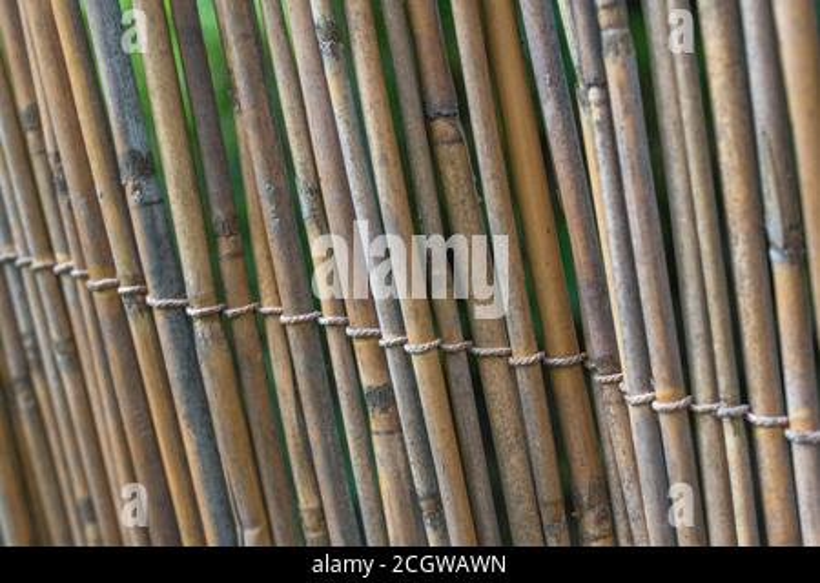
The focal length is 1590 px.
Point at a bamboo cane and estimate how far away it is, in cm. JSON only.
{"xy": [285, 368], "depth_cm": 52.4}
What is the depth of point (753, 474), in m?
0.479
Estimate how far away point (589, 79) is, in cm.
46.1
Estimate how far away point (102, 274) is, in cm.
54.0
